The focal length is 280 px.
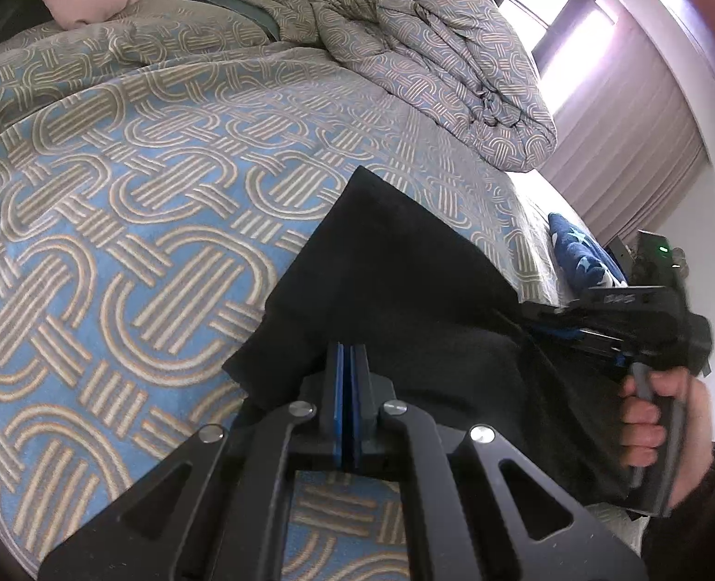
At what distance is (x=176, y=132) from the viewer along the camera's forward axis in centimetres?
15.2

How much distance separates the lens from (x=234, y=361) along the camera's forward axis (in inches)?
3.87

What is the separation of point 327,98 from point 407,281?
0.975 ft

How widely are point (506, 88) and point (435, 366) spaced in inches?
23.24

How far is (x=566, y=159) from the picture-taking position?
5.082 feet

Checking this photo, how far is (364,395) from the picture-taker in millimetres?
83

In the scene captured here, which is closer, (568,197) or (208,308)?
(208,308)

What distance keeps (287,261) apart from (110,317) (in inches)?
3.52

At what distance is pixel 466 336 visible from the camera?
6.39 inches

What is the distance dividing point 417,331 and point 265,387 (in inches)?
3.31

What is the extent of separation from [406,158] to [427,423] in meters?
0.30

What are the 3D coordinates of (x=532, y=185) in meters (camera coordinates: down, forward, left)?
(-0.311, 0.698, -0.534)

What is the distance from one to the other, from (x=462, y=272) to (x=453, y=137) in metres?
0.43

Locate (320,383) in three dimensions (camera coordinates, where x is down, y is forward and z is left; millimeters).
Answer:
(32, 93, 12)

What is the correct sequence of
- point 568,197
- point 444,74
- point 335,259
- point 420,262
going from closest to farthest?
point 335,259
point 420,262
point 444,74
point 568,197

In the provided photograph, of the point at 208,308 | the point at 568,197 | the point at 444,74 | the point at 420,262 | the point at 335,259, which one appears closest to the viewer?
the point at 208,308

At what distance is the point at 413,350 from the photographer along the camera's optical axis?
141mm

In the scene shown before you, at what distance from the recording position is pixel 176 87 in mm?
167

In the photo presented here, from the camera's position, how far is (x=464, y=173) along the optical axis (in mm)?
369

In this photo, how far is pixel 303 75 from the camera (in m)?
0.32

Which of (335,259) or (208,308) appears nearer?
(208,308)

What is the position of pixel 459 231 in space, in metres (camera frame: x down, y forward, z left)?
(-0.056, 0.256, -0.098)
